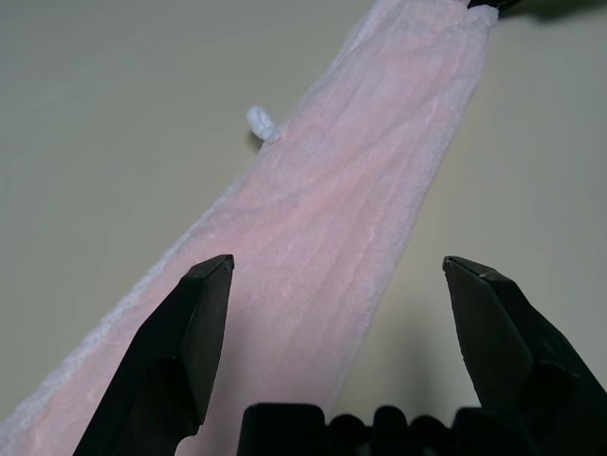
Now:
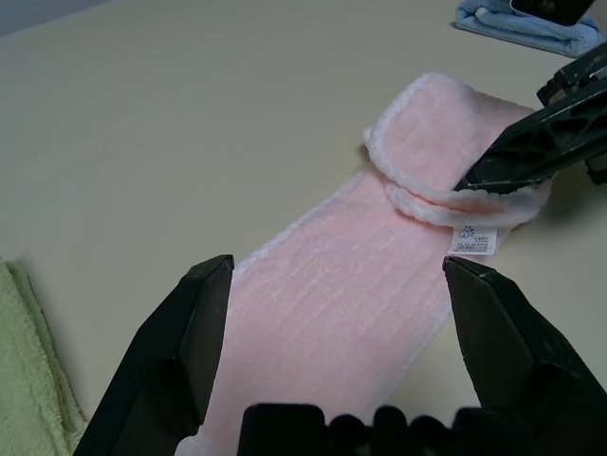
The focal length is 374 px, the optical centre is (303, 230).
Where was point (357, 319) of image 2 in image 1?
[260, 359]
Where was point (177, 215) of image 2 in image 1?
[28, 266]
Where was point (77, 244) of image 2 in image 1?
out of view
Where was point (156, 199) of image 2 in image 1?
out of view
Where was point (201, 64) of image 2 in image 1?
[49, 64]
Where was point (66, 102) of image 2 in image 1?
out of view
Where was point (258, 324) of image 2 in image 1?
hidden
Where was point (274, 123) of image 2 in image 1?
[141, 124]
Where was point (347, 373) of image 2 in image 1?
hidden
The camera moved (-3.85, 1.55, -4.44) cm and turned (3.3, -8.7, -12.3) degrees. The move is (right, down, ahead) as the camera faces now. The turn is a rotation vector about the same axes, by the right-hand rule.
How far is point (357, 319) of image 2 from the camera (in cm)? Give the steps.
Match in image 1: (260, 359)
Lens distortion: small
Corrected for the turn = (260, 359) rotated by (-3.3, 8.7, 12.3) degrees = (287, 376)
Shift in x = 287 - 357 = -70 px
Pixels from centre = 287 - 303 = -16 px
Depth = (focal length × move right - pixels from centre × move ahead) / shift = (374 × (-3.85) - (-16) × (-4.44)) / (-70) = (-1439.9 - 71.04) / (-70) = -1510.94 / (-70) = 21.6 cm
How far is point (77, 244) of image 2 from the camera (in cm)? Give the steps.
Match in image 1: out of view, so can't triangulate
Depth ≈ 29.7 cm
